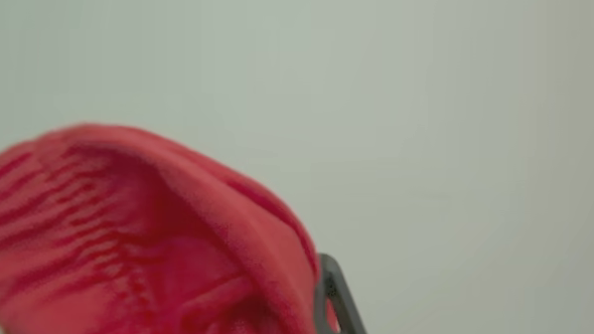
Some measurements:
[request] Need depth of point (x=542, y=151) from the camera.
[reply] Approx. 51.2 cm
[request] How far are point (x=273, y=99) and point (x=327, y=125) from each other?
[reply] Approx. 5.4 cm
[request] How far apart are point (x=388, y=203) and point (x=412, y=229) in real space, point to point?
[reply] Approx. 3.5 cm
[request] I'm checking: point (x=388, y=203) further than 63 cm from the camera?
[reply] No
